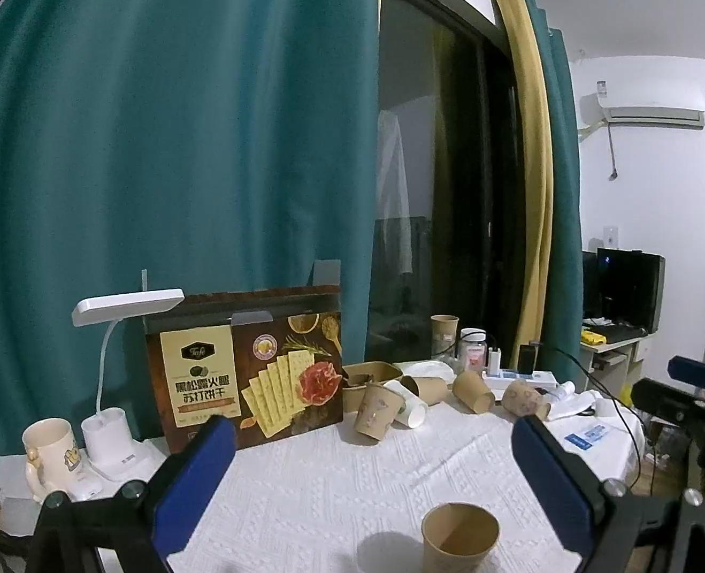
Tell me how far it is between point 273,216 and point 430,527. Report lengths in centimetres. Around 58.8 cm.
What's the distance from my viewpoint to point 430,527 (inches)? Around 9.7 in.
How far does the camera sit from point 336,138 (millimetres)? Around 609 mm.
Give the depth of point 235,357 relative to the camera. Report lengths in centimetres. Around 47.5 cm.
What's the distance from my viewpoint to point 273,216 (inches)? Around 25.2 in.
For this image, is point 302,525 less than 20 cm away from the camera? No.
